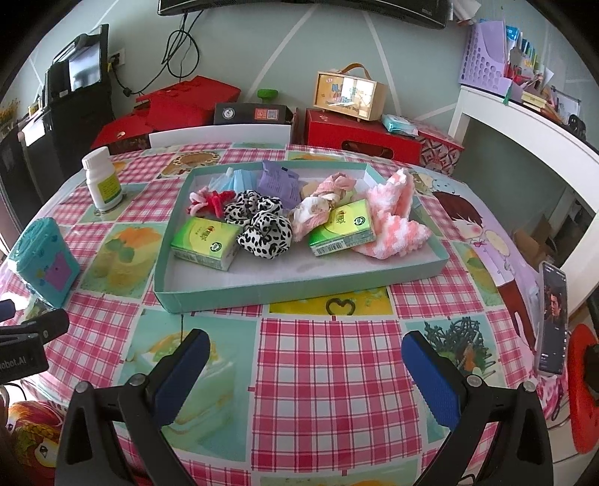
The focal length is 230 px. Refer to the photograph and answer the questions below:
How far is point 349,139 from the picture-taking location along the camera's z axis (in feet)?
1.774

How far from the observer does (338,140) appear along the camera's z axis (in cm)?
54.1

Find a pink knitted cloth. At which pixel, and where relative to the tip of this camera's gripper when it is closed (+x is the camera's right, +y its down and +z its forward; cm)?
(397, 220), offset (8.5, -7.6, 6.9)

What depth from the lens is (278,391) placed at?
14.6 centimetres

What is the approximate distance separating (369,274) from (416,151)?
0.563 meters

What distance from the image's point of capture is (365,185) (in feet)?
1.189

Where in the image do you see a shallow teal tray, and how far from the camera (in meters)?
(299,295), 0.196 meters

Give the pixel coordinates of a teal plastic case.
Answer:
(43, 261)

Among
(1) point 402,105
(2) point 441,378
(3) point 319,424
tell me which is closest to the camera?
(2) point 441,378

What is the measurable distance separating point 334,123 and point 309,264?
0.487m

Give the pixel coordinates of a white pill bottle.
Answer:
(101,179)

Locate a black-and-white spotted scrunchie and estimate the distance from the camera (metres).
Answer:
(262, 224), 0.205 metres

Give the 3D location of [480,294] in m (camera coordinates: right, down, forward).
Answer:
(0.218, 0.039, 0.221)

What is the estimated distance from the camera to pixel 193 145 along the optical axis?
17.51 inches

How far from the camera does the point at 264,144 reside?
0.456 meters

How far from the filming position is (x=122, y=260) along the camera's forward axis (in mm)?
212

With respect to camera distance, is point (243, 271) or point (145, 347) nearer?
point (145, 347)

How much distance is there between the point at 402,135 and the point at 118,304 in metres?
0.747

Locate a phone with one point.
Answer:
(554, 317)

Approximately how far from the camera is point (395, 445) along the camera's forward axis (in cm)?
11.7

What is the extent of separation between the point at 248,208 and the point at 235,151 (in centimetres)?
26.4

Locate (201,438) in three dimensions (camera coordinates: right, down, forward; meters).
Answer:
(-0.070, 0.120, 0.112)
